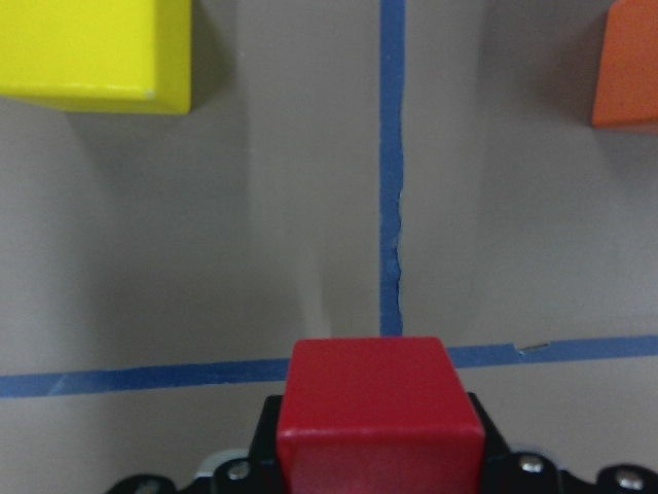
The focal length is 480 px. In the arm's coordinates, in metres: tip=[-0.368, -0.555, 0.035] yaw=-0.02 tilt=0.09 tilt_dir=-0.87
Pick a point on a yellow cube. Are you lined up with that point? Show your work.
Yellow cube: at (74, 56)
Going straight down, the gripper lands at: (356, 370)
Error right in the picture ≈ -0.080 m
Error up in the picture ≈ 0.114 m
Picture right, in the arm's axes = (cos(yaw), sin(yaw)) = (cos(-0.02), sin(-0.02)) = (1.000, -0.020)
Picture up, in the arm's axes = (-sin(yaw), cos(yaw)) = (0.020, 1.000)
Move = error right × picture right + error up × picture up = -0.080 × (1.000, -0.020) + 0.114 × (0.020, 1.000) = (-0.078, 0.116) m
Target = tip + move = (-0.368, -0.555) + (-0.078, 0.116) = (-0.446, -0.439) m
Distance to move = √((-0.078)² + 0.116²) = 0.140 m
Lined up (within 0.02 m)? 0.140 ≥ 0.02, so no
